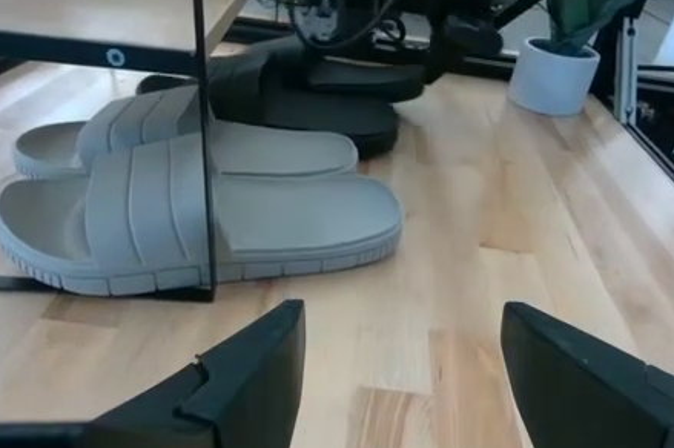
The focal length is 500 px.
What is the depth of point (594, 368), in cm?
7.3
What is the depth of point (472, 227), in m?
0.360
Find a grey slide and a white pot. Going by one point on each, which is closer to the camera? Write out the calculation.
Grey slide: pixel (102, 232), depth: about 28.5 cm
White pot: pixel (551, 77), depth: about 57.6 cm
Compare the depths: 28.5 < 57.6
Answer: grey slide
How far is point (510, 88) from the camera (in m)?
0.609
